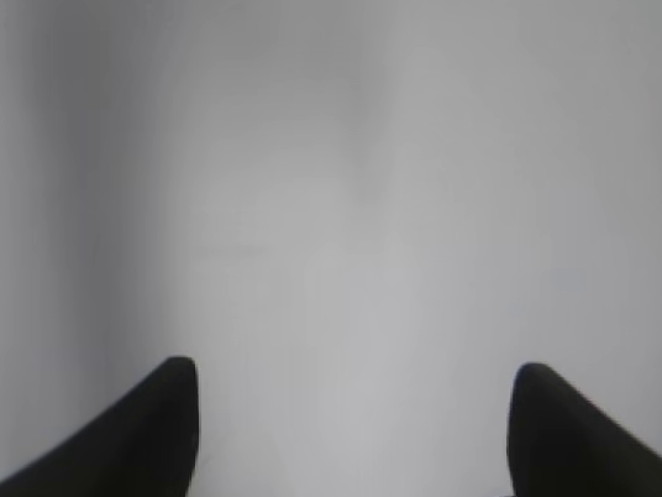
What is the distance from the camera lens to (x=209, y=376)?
1.063 ft

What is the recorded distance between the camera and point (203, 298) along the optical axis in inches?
12.45

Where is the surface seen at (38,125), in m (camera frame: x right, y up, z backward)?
(-0.139, 0.059, -0.294)

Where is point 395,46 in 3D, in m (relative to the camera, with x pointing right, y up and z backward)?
(0.032, 0.101, -0.299)

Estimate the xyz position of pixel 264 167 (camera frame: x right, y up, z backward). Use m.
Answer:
(-0.033, 0.041, -0.306)

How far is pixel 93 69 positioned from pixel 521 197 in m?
0.22

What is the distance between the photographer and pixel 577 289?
1.082ft

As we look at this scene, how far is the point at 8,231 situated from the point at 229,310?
0.370 ft

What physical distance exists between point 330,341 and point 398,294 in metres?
0.04

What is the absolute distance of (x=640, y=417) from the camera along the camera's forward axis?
347mm

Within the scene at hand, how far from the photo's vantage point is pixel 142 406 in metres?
0.10

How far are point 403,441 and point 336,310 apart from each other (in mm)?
84

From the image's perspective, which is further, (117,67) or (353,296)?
(353,296)

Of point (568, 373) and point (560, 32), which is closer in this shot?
point (560, 32)

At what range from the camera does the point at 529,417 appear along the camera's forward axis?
0.11m

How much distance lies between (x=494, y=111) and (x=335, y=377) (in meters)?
0.16

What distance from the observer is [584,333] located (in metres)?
0.34

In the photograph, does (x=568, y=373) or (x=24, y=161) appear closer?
(x=24, y=161)

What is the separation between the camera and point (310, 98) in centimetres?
30.1

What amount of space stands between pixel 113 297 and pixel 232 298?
59 millimetres

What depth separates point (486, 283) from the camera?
326mm
